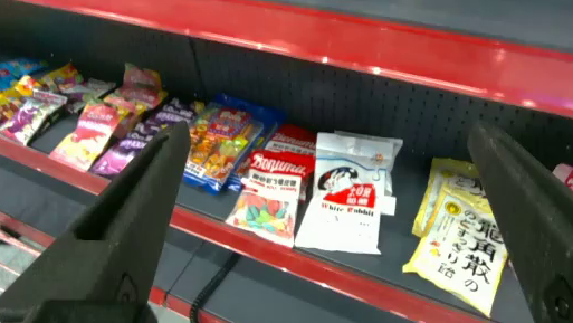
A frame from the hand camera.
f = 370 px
Compute the depth of point (219,255) in camera coordinates.
(A) 49cm (B) 10cm (C) 23cm (D) 105cm
(D) 105cm
what depth is the white bag seen at (351,208) at
(A) 62cm (B) 135cm
(A) 62cm
Point (423,135) further away than point (486,304)?
(A) Yes (B) No
(A) Yes
At what distance from the camera does the red packet seen at (270,187) appear?
(A) 66cm (B) 42cm (C) 104cm
(A) 66cm
Point (256,208): more than 200cm from the lens or not?
(A) No (B) Yes
(A) No
How far is point (230,96) from me, looking through this camera?
(A) 47cm (B) 27cm (C) 148cm (D) 83cm
(D) 83cm
Is point (387,72) out past 20cm from the camera?
(A) Yes (B) No
(A) Yes
